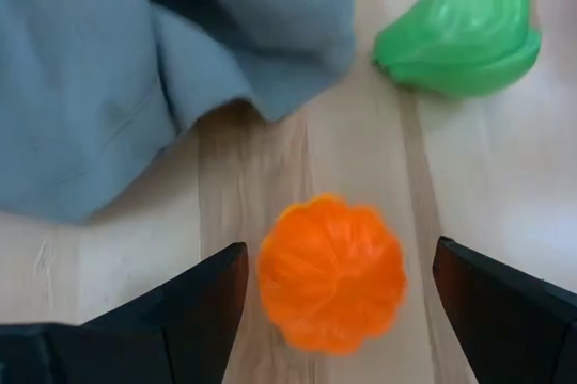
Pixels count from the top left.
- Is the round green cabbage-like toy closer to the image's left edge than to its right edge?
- No
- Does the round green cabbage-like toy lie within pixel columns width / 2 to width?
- Yes
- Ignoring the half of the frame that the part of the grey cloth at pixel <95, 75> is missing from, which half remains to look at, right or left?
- Left
